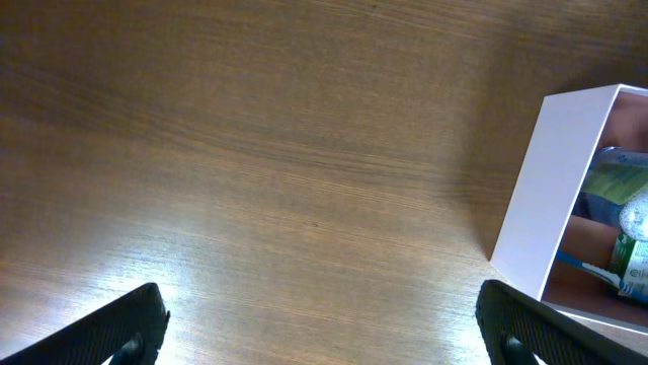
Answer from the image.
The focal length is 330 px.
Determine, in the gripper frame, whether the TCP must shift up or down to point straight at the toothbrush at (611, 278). For pointing at the toothbrush at (611, 278), the required vertical shift in the gripper's frame is down.
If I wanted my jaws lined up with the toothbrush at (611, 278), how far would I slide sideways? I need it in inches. For the fingers to line up with the toothbrush at (611, 278), the hand should shift 12.0 in to the right.
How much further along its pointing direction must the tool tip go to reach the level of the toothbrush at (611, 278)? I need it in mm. Ignoring sideways offset, the toothbrush at (611, 278) is ahead of the fingertips along the tool axis by 198 mm.
